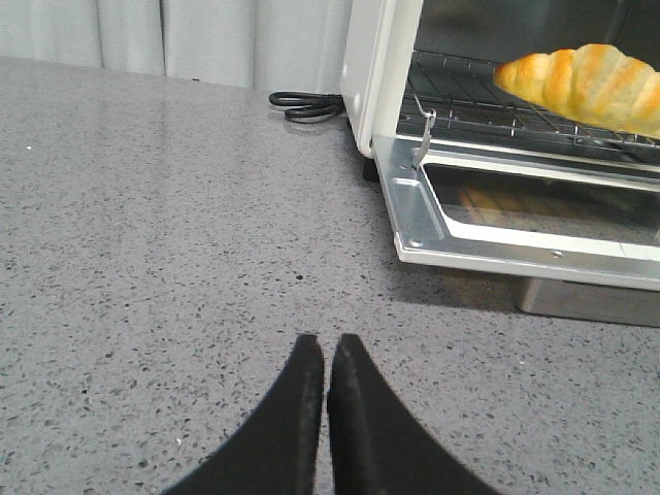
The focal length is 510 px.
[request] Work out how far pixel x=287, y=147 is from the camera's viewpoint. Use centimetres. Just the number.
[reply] 45.6
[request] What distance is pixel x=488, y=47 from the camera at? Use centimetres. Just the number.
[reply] 51.5
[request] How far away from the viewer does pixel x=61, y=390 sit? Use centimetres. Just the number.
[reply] 18.9
